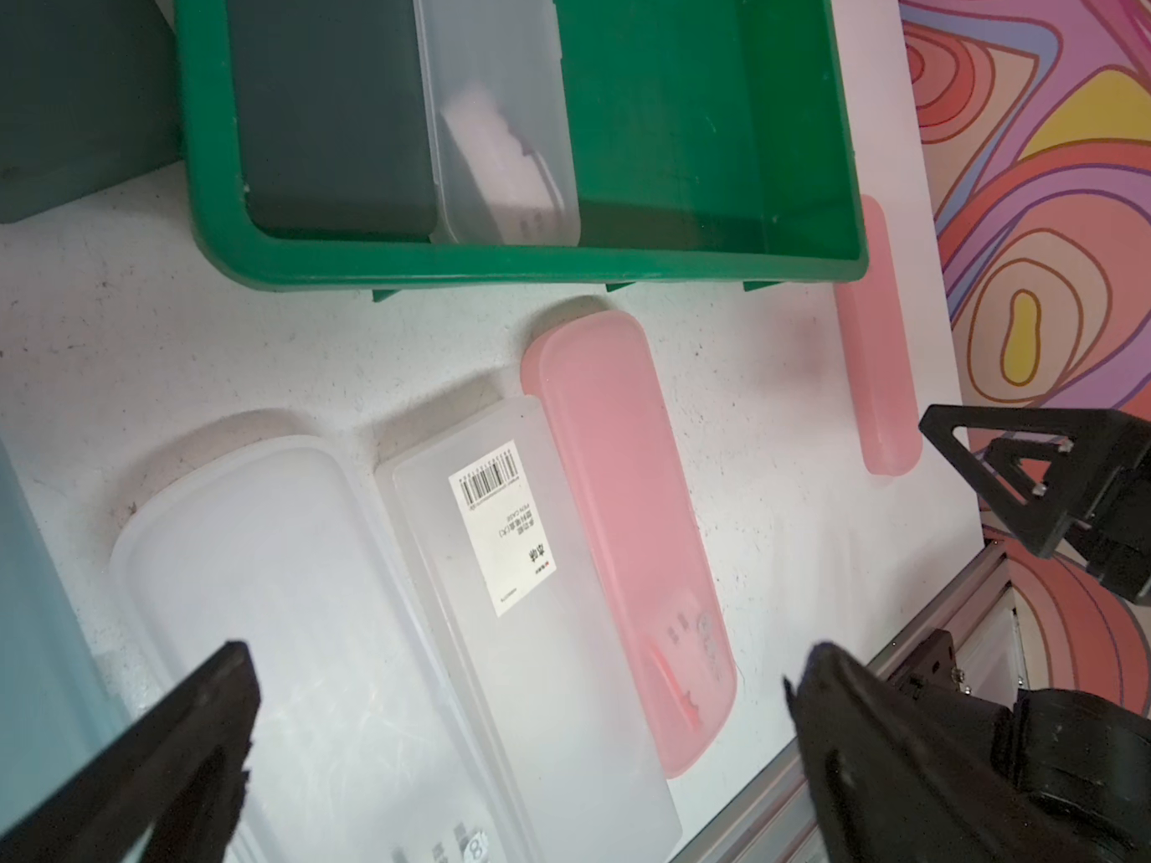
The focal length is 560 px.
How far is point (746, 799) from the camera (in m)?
0.325
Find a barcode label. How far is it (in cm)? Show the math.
Location: (491, 489)
Opposite edges: (481, 458), (528, 592)
Size in pixels = √((528 - 481)² + (592 - 458)²) = 142 px
Physical size ≈ 5.5 cm
Depth = focal length × physical size / size in pixels = 560 × 5.5 / 142 = 21.7 cm
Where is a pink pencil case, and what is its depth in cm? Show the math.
Location: (586, 363)
Opposite edges: (569, 322), (719, 729)
Size in pixels = √((719 - 569)² + (729 - 322)²) = 434 px
Physical size ≈ 21.4 cm
Depth = focal length × physical size / size in pixels = 560 × 21.4 / 434 = 27.6 cm
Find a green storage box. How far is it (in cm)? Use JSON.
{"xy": [709, 130], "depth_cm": 36.8}
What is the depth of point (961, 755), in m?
0.068
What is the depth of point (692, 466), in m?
0.330
